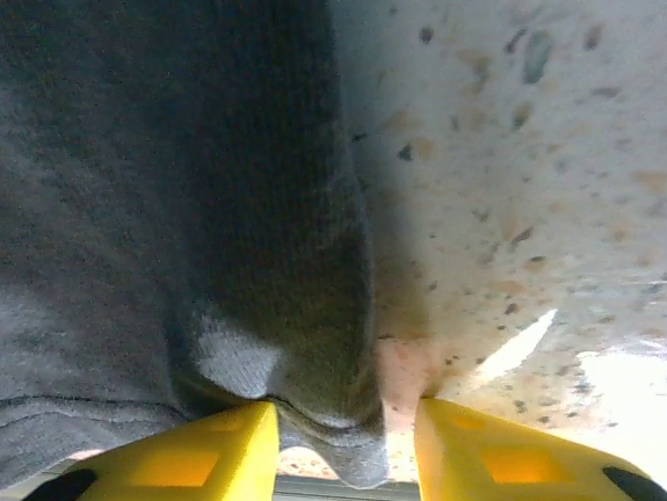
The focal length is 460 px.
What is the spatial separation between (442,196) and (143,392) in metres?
0.069

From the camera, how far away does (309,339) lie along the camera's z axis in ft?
0.230

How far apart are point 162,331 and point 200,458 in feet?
0.070

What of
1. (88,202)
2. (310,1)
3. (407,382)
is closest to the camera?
(310,1)

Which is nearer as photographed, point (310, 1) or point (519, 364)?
point (310, 1)

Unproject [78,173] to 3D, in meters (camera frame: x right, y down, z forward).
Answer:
(-0.034, -0.010, 0.060)

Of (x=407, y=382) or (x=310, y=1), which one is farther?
(x=407, y=382)

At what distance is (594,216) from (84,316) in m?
0.080

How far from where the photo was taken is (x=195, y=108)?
0.050 meters

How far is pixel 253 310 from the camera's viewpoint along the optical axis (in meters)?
0.067

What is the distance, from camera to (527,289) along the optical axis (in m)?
0.067

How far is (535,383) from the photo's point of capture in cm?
8.1

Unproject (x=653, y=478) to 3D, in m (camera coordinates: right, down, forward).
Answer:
(0.070, 0.050, 0.097)

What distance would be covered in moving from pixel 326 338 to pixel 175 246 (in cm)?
2.6

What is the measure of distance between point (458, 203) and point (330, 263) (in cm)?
1.9

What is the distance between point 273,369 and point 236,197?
33 millimetres

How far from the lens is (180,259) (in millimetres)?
65

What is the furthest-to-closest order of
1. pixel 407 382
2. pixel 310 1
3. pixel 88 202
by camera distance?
1. pixel 407 382
2. pixel 88 202
3. pixel 310 1

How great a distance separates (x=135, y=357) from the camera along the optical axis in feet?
0.270

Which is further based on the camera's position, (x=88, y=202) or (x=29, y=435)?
(x=29, y=435)

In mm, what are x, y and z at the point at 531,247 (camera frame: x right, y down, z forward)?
(27, 0, 62)

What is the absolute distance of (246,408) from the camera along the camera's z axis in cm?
8.4

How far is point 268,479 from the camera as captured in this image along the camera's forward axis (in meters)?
0.079
